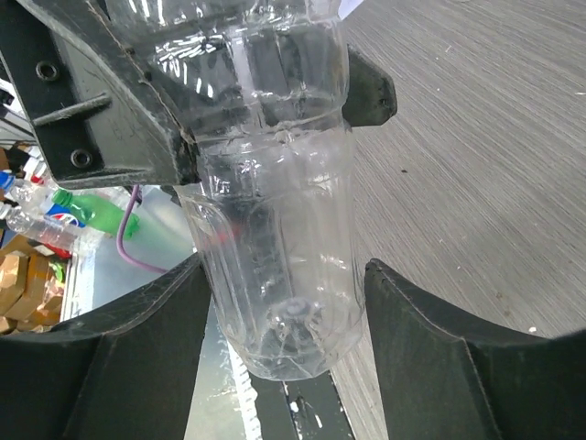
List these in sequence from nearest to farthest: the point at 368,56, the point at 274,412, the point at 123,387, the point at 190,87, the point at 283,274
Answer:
the point at 123,387
the point at 190,87
the point at 283,274
the point at 274,412
the point at 368,56

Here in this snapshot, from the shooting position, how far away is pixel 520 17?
429mm

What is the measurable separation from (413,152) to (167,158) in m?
0.40

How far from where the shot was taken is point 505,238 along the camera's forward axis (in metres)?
0.34

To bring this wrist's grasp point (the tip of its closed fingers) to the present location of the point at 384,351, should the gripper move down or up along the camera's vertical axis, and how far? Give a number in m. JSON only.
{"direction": "down", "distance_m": 0.020}

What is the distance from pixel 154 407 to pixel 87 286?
2.731 ft

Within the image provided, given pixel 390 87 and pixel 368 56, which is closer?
pixel 390 87

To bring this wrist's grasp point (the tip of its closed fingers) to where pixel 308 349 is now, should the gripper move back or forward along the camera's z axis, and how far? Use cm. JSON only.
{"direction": "back", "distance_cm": 2.1}

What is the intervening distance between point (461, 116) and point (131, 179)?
415 millimetres

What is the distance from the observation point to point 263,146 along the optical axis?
0.299 ft

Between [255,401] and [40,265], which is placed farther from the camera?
[40,265]

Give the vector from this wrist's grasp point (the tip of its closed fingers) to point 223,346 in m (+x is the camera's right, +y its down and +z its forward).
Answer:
(-0.093, 0.154, 0.336)

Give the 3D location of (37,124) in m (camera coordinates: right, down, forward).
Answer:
(-0.086, -0.032, 0.119)

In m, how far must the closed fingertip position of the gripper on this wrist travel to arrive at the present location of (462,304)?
0.25

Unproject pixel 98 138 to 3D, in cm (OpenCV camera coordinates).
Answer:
(-6.4, -2.6, 11.6)

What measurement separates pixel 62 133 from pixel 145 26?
0.06 m

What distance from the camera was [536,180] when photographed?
1.123 feet

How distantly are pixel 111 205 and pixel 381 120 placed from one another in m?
0.72

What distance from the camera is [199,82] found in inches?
3.42

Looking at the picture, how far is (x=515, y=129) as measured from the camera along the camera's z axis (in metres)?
0.38

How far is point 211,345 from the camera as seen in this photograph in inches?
19.66

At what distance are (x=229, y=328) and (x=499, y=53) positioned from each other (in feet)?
1.53

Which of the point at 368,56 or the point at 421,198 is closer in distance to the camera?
the point at 421,198

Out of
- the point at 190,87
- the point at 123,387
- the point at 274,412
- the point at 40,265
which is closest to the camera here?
the point at 123,387

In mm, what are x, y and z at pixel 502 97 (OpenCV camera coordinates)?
(234, -137, 400)

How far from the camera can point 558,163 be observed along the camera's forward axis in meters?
0.34

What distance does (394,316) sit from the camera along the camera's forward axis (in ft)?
0.29
